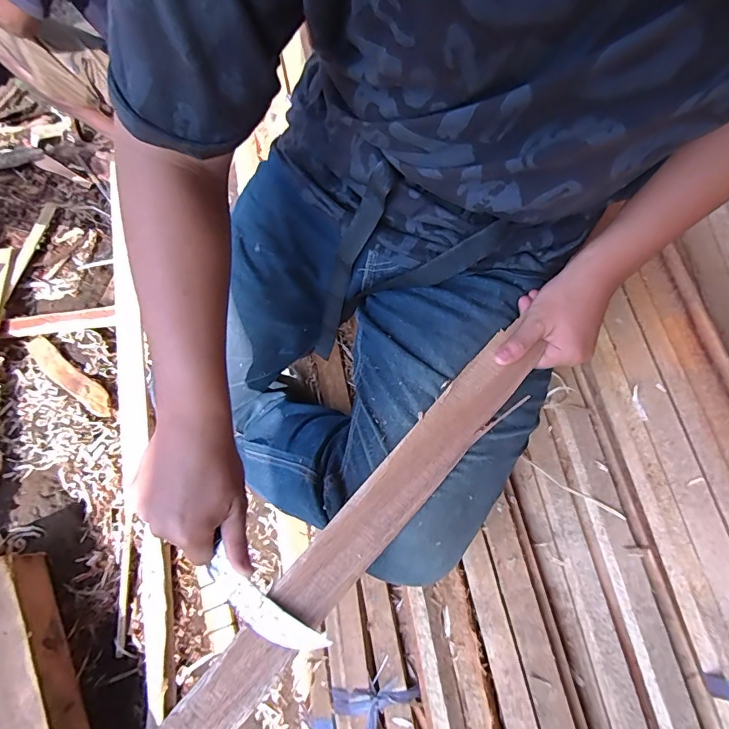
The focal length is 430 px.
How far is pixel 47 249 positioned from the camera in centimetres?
113.3

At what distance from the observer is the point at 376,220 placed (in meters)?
0.396

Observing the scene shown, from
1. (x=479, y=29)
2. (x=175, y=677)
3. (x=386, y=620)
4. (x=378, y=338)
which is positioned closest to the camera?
(x=479, y=29)

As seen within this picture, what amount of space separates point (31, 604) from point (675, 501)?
103.4 centimetres

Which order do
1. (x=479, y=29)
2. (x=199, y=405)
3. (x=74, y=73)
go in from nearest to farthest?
(x=479, y=29)
(x=199, y=405)
(x=74, y=73)

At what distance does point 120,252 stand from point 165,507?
98.6cm

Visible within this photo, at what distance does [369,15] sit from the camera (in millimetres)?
218

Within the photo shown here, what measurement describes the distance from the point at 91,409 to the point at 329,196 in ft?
2.817

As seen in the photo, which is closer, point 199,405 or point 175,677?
point 199,405

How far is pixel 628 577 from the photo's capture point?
1.515 ft

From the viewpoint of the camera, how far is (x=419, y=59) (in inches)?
9.08

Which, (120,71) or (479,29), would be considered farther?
(120,71)

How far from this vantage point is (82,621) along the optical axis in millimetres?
883

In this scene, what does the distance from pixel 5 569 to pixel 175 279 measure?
0.804m

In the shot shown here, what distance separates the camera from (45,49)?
3.145 ft

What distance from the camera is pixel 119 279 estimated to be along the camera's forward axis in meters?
1.063

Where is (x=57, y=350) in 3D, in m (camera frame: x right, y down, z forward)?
(-0.727, -0.034, 1.019)

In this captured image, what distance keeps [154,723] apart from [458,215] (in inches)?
40.48

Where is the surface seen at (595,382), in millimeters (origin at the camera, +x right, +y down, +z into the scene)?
(293, 22, 544)

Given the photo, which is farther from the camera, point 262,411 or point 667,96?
point 262,411

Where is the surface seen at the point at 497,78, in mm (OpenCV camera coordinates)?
(72, -156, 234)

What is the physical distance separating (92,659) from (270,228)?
3.160 ft

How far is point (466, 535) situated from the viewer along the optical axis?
37.6cm
